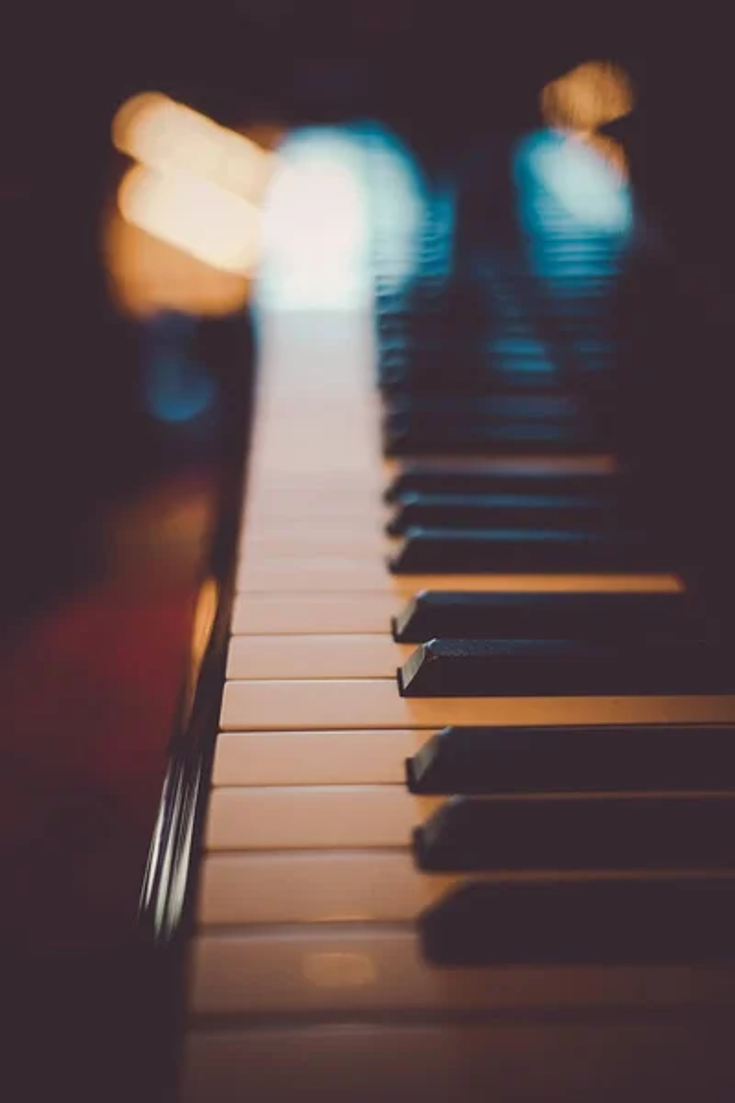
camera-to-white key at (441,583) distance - 15.1 in
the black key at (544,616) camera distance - 13.8 in
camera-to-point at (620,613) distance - 14.0 in
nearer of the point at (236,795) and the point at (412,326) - the point at (236,795)
